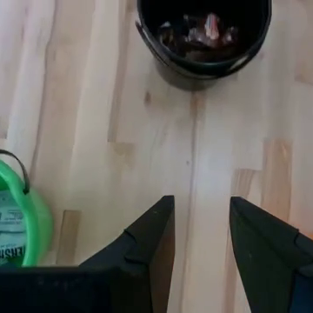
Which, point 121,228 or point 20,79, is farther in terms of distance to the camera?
point 20,79

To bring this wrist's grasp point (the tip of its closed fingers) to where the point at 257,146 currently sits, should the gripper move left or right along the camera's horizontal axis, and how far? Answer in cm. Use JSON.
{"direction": "right", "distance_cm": 12.5}

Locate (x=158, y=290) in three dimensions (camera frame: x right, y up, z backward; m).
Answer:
(0.001, -0.032, -0.066)

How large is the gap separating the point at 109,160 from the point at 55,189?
8.0cm

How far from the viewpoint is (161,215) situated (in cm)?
8.6

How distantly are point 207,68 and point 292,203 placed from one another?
0.23 metres

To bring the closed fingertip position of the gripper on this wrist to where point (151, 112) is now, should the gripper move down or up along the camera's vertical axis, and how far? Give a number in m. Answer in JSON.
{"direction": "up", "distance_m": 0.082}

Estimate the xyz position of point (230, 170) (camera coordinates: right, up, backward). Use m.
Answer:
(0.104, -0.020, -0.387)

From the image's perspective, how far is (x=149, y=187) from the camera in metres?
0.38

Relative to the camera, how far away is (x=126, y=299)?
40 millimetres

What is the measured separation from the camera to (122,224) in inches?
14.77

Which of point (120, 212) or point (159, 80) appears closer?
point (120, 212)

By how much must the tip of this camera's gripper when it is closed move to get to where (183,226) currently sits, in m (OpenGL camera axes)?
(0.017, -0.074, -0.267)

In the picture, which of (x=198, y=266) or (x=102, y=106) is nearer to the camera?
(x=198, y=266)

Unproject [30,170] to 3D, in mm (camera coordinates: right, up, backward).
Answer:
(-165, -18, -383)

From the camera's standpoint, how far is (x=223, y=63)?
0.29m

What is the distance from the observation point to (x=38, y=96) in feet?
1.31

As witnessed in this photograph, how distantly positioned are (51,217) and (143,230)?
32.4 cm

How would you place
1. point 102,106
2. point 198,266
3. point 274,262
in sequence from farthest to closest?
1. point 102,106
2. point 198,266
3. point 274,262

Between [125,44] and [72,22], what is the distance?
0.08m

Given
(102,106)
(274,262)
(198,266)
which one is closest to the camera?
(274,262)

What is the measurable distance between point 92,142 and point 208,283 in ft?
0.80

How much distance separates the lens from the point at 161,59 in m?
0.31

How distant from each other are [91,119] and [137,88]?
7.7 centimetres

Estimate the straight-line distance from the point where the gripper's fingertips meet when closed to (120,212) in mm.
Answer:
282

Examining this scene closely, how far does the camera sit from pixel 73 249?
369 millimetres

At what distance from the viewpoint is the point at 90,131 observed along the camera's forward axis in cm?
39.2
